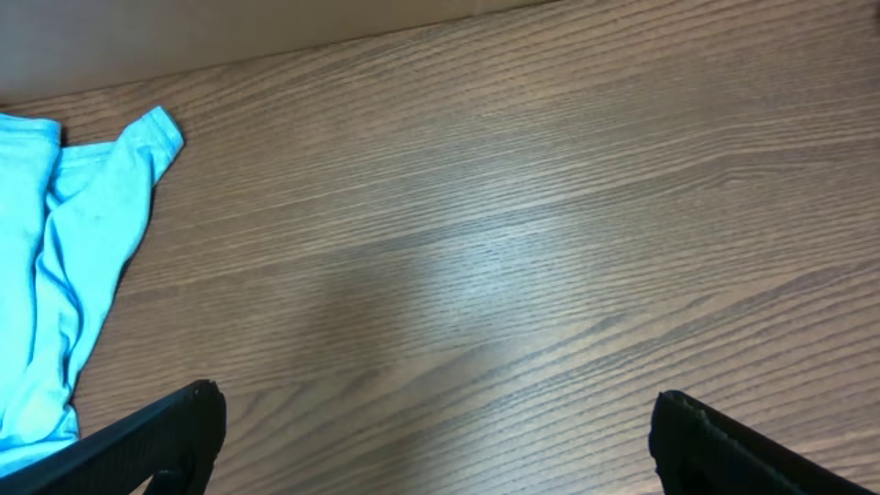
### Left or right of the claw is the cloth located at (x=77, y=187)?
Left

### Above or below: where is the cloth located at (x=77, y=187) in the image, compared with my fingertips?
Above

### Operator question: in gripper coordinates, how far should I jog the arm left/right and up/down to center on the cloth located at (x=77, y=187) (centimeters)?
Left by 27.3 centimeters; down by 3.2 centimeters

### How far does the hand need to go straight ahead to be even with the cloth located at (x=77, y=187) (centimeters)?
Approximately 24.6 centimeters

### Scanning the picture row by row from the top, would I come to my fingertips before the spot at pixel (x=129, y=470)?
Yes

